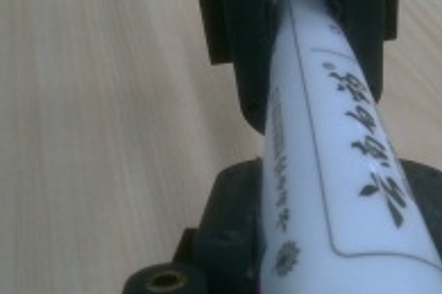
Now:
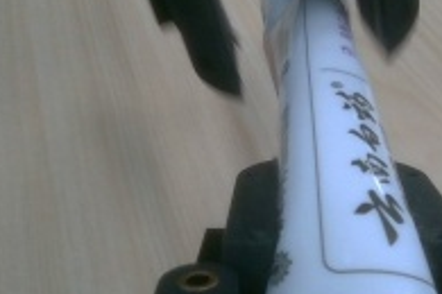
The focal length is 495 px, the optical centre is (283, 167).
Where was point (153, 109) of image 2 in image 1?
[156, 115]
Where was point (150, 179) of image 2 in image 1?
[150, 192]
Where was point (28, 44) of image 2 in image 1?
[30, 40]
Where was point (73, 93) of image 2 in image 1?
[74, 95]
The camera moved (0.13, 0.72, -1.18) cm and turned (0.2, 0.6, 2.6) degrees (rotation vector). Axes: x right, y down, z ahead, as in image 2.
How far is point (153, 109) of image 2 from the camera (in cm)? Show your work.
In image 1: (156, 115)
Lens distortion: small
Without the rotation = (156, 115) rotated by (-0.2, -0.6, -2.6) degrees = (148, 123)
Disparity in y = 123 - 109 = 14 px
Pixels from centre = 123 - 167 = -44 px
Depth = (focal length * move down - pixels from centre * move ahead) / disparity = (495 * 0.72 - (-44) * (-1.18)) / 14 = (356.4 - 51.92) / 14 = 304.48 / 14 = 21.7 cm
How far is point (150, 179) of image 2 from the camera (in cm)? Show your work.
In image 1: (150, 192)
Lens distortion: small
Without the rotation = (150, 192) rotated by (-0.2, -0.6, -2.6) degrees = (146, 200)
Disparity in y = 200 - 179 = 21 px
Pixels from centre = 200 - 167 = 33 px
Depth = (focal length * move down - pixels from centre * move ahead) / disparity = (495 * 0.72 - 33 * (-1.18)) / 21 = (356.4 - (-38.94)) / 21 = 395.34 / 21 = 18.8 cm
